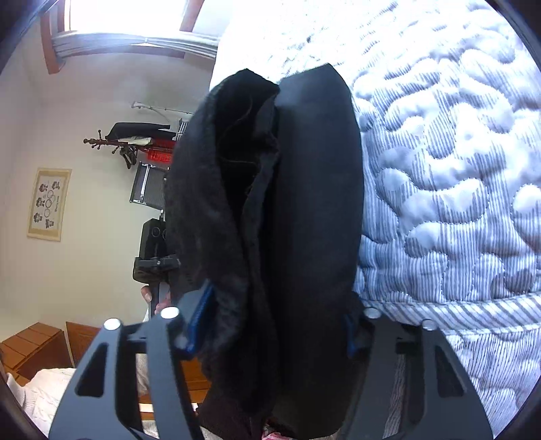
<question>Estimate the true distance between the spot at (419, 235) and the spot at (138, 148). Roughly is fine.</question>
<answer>91in</answer>
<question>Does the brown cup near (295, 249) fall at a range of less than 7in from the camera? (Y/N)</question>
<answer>I can't spot any brown cup.</answer>
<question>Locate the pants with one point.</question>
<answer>(304, 220)</answer>
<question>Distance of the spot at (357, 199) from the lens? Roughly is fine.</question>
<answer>4in</answer>
